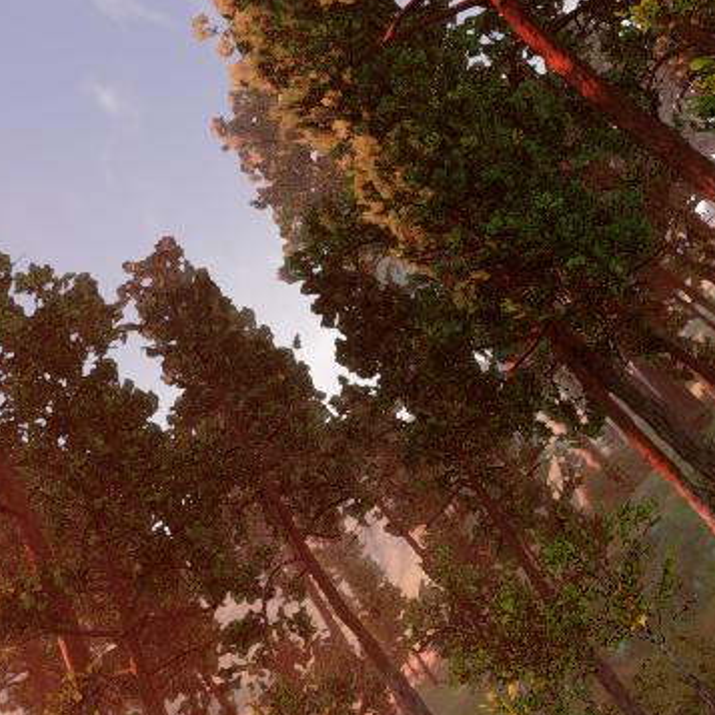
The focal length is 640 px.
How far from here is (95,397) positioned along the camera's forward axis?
33.2 m

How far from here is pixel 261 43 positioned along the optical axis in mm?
24985

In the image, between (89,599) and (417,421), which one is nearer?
(417,421)

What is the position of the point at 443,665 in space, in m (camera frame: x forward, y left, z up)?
(63.65, -7.89, -27.21)

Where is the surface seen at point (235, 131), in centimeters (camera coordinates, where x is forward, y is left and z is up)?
(7151, 1425, 2672)

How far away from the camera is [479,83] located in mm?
21968

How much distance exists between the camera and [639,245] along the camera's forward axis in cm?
2034

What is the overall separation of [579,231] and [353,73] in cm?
953

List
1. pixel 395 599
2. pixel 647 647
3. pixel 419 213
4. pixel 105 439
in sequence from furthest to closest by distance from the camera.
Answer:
pixel 395 599 → pixel 647 647 → pixel 105 439 → pixel 419 213

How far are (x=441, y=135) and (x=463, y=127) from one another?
1873 millimetres

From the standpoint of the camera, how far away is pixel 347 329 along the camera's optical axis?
31950 mm

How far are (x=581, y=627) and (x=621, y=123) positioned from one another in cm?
1846

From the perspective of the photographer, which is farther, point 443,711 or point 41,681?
point 443,711

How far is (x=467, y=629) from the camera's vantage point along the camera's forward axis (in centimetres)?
3597

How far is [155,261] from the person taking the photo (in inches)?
2258

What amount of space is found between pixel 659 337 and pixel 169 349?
79.1 ft

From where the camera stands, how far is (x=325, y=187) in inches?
2580

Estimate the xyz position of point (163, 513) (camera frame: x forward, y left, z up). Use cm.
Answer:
(2842, 815, -624)

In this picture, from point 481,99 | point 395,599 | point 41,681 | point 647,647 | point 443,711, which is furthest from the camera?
point 395,599

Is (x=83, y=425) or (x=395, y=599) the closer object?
(x=83, y=425)

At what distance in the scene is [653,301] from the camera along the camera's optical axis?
48841 millimetres

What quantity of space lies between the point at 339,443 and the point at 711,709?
18.8m

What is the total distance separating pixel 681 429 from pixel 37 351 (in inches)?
1122
